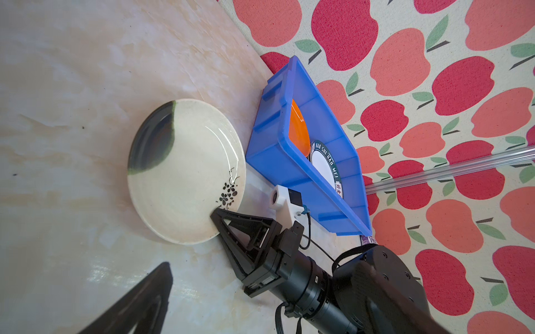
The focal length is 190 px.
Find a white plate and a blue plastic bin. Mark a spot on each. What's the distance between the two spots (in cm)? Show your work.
White plate: pixel (186, 159), depth ≈ 23.8 cm
Blue plastic bin: pixel (274, 157), depth ≈ 29.5 cm
Difference across the image ≈ 11.4 cm
Depth difference = 29.5 − 23.8 = 5.7 cm
Total distance = √(difference across the image² + depth difference²) = √(11.4² + 5.7²) = 12.7 cm
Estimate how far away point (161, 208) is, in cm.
19.5
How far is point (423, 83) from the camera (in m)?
0.55
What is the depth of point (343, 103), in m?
0.62
